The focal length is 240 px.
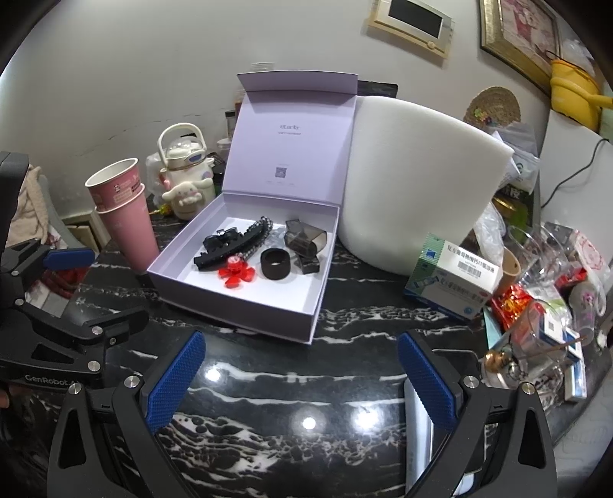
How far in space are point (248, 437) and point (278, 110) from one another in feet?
1.63

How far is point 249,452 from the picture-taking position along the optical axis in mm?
167

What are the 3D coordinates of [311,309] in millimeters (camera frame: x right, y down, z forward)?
(12, 61, 297)

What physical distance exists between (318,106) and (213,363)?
43.9cm

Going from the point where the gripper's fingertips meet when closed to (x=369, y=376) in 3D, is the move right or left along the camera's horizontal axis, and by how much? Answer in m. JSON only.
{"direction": "right", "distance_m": 0.074}

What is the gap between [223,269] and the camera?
336mm

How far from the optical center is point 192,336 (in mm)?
97

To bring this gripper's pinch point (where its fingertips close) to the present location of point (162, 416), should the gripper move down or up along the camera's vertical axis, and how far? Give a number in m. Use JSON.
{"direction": "down", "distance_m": 0.020}

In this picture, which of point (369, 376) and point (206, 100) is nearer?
point (369, 376)

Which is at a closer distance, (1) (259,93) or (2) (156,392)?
(2) (156,392)

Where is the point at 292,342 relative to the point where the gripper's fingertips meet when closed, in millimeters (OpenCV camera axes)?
(-13, 58, 135)

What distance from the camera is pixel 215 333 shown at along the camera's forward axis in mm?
266

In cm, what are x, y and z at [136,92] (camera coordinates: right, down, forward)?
(-49.5, -50.6, 43.3)

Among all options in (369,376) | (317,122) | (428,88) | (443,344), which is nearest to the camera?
(369,376)

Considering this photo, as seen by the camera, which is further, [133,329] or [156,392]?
[133,329]

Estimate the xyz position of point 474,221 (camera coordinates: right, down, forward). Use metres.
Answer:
(0.219, -0.050, 0.239)

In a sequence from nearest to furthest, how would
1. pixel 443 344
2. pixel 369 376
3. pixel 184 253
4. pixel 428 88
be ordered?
pixel 369 376 → pixel 443 344 → pixel 184 253 → pixel 428 88

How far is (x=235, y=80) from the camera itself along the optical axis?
46.1cm

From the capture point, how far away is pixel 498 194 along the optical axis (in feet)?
1.11

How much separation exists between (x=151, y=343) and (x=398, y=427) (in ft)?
1.00

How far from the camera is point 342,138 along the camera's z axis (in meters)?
0.36

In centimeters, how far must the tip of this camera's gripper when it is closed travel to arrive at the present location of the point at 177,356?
7.0

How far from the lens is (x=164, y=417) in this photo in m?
0.06

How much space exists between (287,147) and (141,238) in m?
0.29

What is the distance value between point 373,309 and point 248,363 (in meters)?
0.17

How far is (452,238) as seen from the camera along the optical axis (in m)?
0.27

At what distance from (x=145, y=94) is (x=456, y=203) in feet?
2.62
